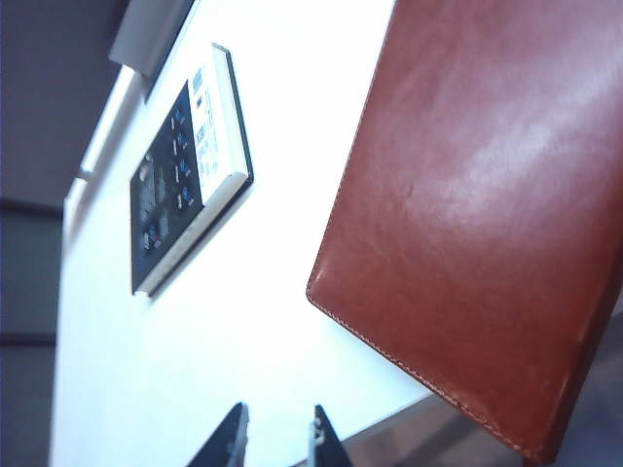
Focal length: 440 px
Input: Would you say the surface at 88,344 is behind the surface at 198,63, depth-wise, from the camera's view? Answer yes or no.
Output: yes
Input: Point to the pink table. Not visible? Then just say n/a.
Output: n/a
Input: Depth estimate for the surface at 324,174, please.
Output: 308 mm
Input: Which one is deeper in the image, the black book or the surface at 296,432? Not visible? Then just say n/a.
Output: the black book
